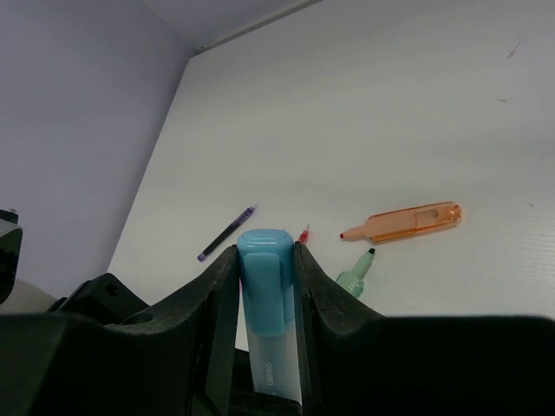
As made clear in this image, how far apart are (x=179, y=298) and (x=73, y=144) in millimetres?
670

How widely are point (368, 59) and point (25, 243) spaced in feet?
2.062

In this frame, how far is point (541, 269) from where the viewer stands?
0.246 m

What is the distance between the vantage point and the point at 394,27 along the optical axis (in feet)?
1.391

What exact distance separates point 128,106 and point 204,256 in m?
0.411

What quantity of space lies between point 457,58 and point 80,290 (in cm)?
39.2

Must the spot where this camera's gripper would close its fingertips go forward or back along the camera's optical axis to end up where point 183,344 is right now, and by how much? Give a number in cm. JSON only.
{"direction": "back", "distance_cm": 8.9}

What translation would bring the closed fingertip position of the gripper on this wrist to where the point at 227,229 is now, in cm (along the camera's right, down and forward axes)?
(-6.6, 0.6, 32.5)

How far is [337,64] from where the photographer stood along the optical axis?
0.465m

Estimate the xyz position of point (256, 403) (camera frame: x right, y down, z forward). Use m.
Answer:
(-0.011, 0.093, 0.165)

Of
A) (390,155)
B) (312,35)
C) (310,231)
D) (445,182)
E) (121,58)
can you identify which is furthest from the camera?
(121,58)

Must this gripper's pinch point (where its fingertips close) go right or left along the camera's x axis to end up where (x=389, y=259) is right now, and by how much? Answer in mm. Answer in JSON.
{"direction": "right", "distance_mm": 109}

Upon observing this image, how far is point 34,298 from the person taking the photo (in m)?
0.164

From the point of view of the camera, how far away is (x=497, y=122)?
30.3cm

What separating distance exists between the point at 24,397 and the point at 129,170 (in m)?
0.753

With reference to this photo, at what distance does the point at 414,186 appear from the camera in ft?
1.085

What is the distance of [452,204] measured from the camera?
0.964 feet

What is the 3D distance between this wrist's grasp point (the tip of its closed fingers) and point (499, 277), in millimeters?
210

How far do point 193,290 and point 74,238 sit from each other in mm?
660

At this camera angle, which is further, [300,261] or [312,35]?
[312,35]

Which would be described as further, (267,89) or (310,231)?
(267,89)

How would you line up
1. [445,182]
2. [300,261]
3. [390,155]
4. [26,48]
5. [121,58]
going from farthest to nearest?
[121,58], [26,48], [390,155], [445,182], [300,261]

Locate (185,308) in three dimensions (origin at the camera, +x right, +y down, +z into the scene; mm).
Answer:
(-23, 24, 83)

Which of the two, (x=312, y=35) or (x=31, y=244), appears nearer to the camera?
(x=312, y=35)

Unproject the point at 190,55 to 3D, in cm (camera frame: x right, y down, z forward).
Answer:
(-21.1, -36.7, 80.8)

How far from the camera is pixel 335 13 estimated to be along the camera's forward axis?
51.2 cm

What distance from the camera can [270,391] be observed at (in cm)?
16.9
